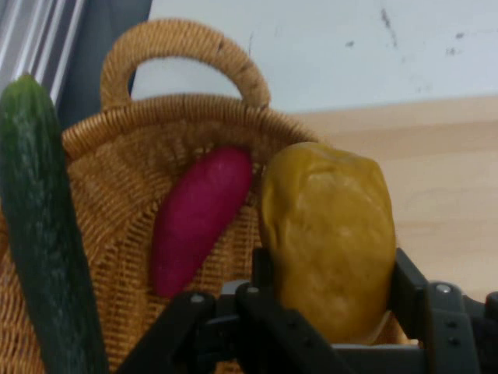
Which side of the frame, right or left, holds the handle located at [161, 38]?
left

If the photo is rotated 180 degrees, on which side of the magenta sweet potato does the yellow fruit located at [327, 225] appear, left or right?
left

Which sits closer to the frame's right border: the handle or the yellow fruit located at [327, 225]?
the yellow fruit

